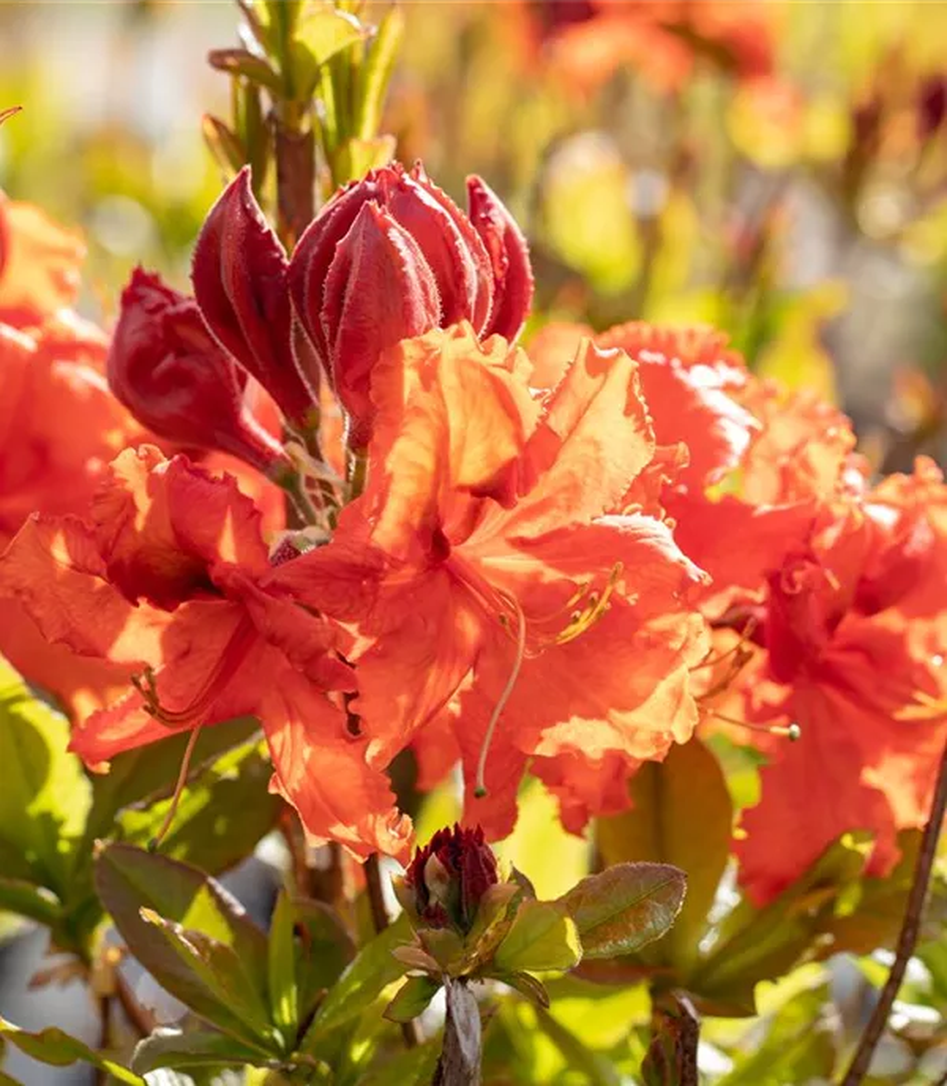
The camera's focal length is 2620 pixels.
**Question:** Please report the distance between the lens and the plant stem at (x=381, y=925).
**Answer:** 33.9 centimeters

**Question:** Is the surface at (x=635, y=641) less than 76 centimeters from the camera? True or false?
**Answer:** true

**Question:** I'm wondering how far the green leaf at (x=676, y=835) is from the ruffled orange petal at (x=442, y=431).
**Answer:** 8.4 centimeters

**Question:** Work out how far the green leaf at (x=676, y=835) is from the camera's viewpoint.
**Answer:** 35.7 centimeters

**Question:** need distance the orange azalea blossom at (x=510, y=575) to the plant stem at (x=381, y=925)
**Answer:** 5.3 centimeters

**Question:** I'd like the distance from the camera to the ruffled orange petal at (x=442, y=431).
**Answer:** 29.9 centimeters

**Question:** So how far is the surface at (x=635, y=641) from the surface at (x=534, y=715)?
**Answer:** 1.5 centimeters

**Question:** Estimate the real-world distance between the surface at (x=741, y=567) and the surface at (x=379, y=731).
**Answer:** 5.9 centimeters

